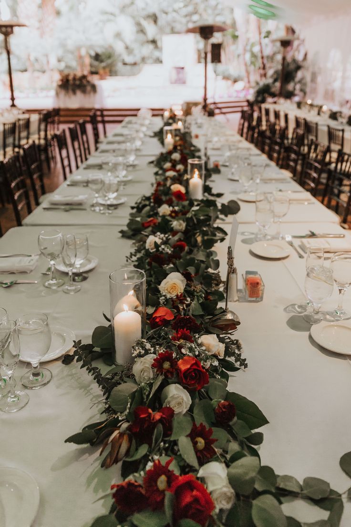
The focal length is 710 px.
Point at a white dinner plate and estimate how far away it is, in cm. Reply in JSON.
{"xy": [58, 343], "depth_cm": 188.6}
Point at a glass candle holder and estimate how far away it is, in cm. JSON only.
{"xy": [127, 310], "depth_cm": 173.1}
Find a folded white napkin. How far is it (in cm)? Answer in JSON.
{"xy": [67, 199], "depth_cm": 319.7}
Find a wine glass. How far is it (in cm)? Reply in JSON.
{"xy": [34, 348], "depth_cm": 165.8}
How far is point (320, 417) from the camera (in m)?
1.632
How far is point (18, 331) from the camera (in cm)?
163.1
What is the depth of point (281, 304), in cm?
212.6
